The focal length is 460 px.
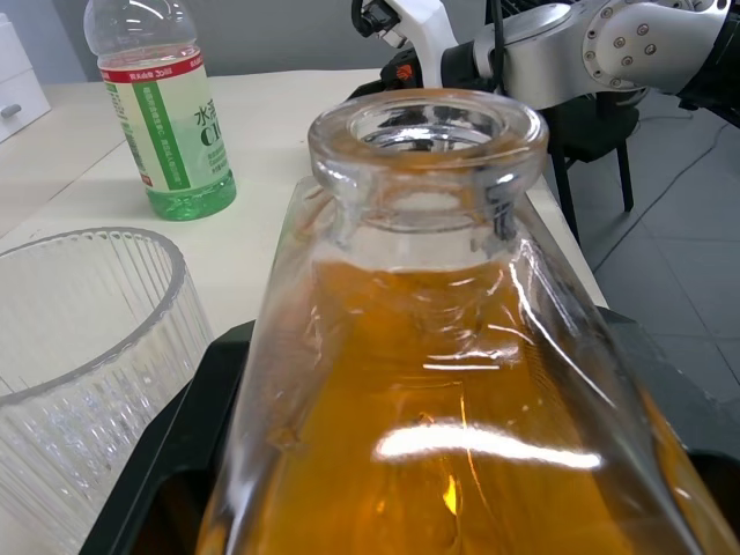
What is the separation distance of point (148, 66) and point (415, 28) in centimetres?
17.4

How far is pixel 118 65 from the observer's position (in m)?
0.277

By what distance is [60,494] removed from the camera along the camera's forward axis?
0.116 metres

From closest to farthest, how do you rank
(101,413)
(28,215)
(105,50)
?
(101,413), (105,50), (28,215)

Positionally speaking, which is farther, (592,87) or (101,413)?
(592,87)

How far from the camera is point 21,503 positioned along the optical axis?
119 millimetres

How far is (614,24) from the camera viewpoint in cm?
26.6

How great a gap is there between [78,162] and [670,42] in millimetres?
483

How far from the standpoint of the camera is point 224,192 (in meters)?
0.341

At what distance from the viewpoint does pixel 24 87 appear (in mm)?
523

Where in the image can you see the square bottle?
[451, 383]

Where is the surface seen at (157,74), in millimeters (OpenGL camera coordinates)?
(-129, 125, -281)

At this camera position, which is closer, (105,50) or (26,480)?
(26,480)

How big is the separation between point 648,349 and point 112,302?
155 mm

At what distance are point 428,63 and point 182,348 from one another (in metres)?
0.281

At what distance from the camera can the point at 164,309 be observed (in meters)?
0.105

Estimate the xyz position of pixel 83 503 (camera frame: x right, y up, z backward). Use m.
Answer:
(-0.075, -0.060, -0.120)

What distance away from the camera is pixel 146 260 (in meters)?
0.145
